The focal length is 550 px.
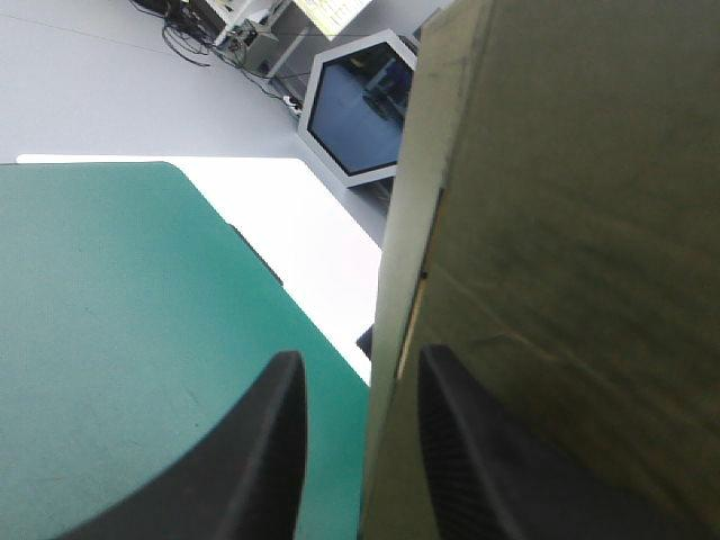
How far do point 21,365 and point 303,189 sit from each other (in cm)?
136.1

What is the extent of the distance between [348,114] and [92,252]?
123.80 inches

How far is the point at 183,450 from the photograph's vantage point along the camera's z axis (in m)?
0.562

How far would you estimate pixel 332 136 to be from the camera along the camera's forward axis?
3.758 metres

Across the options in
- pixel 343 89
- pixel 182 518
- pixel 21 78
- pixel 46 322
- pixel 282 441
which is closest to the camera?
pixel 182 518

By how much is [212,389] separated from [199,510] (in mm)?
617

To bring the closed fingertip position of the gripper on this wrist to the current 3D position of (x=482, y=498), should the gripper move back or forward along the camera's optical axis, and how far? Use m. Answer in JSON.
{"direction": "back", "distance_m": 0.052}

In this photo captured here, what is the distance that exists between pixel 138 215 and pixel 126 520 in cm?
77.5

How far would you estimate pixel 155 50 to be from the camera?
10.027 feet

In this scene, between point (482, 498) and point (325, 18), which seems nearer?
point (482, 498)

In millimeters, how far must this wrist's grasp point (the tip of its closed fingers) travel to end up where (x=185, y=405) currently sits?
537

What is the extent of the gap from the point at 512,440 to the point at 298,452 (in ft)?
0.148

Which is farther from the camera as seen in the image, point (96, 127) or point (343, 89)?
point (343, 89)

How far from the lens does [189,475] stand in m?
0.073

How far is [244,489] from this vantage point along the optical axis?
0.069m

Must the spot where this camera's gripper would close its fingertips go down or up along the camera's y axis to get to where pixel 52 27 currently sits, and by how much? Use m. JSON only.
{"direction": "up", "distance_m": 0.959}

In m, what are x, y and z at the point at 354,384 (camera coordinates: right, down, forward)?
(-0.001, 0.223, 0.874)

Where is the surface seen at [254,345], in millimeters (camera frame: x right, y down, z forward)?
(-138, 142, 761)

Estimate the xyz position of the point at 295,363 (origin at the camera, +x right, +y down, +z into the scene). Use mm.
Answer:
(-12, 24, 107)

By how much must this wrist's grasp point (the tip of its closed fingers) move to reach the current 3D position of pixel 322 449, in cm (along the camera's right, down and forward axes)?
(-4.4, 23.3, 59.3)

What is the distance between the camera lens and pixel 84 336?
0.573 metres

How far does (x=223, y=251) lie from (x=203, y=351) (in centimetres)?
22.6

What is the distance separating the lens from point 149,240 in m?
0.761

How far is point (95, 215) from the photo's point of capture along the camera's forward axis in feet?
2.352

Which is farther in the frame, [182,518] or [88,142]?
[88,142]

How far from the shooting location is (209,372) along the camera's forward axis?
0.664 m

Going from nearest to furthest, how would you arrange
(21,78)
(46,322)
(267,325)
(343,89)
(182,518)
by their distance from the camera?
(182,518) → (46,322) → (267,325) → (21,78) → (343,89)
